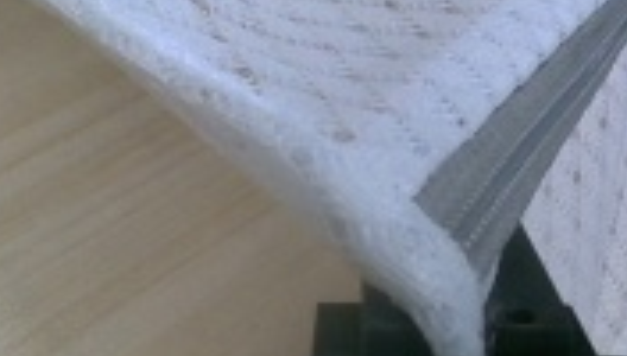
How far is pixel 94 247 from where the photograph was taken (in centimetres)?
13.7

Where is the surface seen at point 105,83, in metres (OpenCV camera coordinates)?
(-0.040, -0.018, 0.152)

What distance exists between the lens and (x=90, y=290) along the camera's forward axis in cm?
13.4

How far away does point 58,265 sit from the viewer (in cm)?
13.4

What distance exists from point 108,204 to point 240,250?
26 mm

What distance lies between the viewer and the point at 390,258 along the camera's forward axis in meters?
0.085

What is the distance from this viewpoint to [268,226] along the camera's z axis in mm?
153

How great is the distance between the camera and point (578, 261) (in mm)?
166

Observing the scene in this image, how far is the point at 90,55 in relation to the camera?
0.153m

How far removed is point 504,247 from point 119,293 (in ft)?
0.233

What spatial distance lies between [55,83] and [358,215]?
0.273 ft

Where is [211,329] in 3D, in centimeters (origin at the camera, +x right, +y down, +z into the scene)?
(-1.8, 2.7, 14.0)

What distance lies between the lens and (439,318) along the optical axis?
0.081 meters

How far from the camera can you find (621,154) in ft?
0.569

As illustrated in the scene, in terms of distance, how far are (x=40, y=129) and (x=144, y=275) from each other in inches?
1.27

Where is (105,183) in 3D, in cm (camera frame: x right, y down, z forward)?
(-3.8, 0.1, 14.3)
